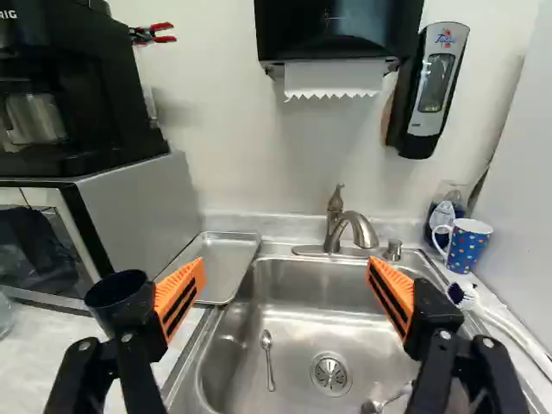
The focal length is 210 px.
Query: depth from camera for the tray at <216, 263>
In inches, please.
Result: The camera is 25.7 in from the tray at <216, 263>.
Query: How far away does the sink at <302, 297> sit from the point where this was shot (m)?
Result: It's 0.703 m away.
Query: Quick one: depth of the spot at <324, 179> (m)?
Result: 0.702 m from the camera.
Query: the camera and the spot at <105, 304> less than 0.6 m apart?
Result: yes
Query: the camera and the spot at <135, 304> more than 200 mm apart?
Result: no
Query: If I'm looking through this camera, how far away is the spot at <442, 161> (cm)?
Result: Close to 63.2 cm.
